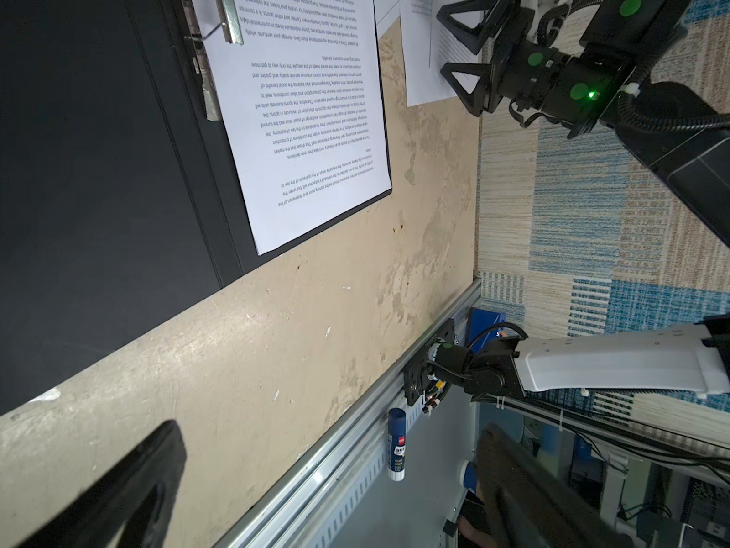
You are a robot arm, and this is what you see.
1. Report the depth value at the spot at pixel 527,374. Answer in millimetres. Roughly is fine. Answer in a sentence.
The distance between the lens and the spot at pixel 527,374 is 466 mm.
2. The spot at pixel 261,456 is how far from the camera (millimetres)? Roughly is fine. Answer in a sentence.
The scene depth at the spot at pixel 261,456 is 272 mm.
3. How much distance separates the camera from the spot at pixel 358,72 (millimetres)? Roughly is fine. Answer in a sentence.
Along the camera's viewing axis, the spot at pixel 358,72 is 312 mm out.
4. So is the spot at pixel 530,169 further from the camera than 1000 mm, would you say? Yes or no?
No.
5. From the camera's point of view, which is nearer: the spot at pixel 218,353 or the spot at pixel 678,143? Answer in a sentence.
Comparing how far the spot at pixel 218,353 and the spot at pixel 678,143 are from the camera, the nearer is the spot at pixel 218,353.
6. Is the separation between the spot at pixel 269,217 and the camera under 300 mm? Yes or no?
Yes.
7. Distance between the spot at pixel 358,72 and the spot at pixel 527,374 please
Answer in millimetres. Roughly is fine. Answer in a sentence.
The 3D distance between the spot at pixel 358,72 and the spot at pixel 527,374 comes to 436 mm.
